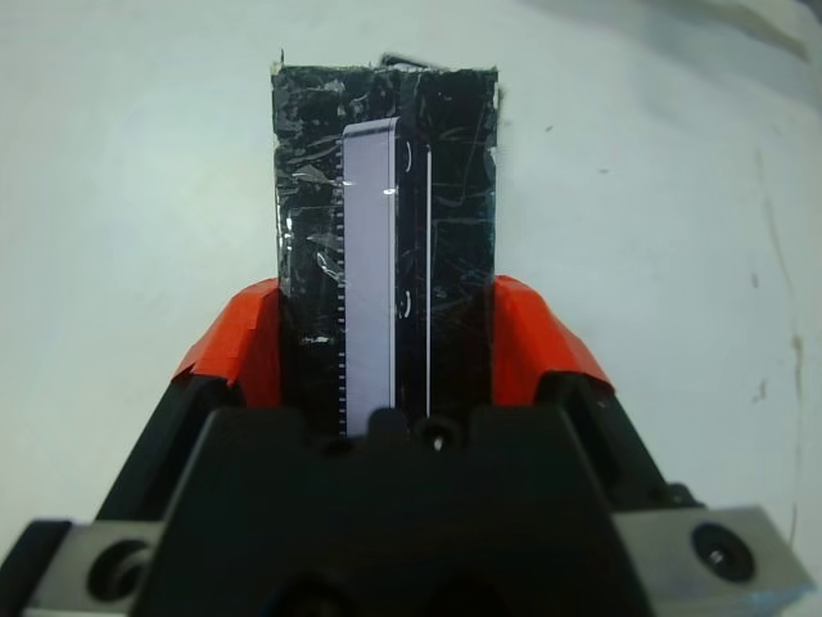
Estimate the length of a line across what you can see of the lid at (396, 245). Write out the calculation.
Actual size ≈ 6.1 cm
Edge pixels: (277, 249), (493, 242)
Size in pixels = √((493 - 277)² + (249 - 242)²) = 216 px
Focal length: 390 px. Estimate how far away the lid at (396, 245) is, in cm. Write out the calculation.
Depth = focal length · actual size / size in pixels = 390 · 6.1 / 216 = 11.0 cm
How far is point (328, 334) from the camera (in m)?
0.109
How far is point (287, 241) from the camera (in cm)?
10.8
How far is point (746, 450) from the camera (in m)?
0.155
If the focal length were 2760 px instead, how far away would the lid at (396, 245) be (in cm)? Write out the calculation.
Depth = focal length · actual size / size in pixels = 2760 · 6.1 / 216 = 77.9 cm
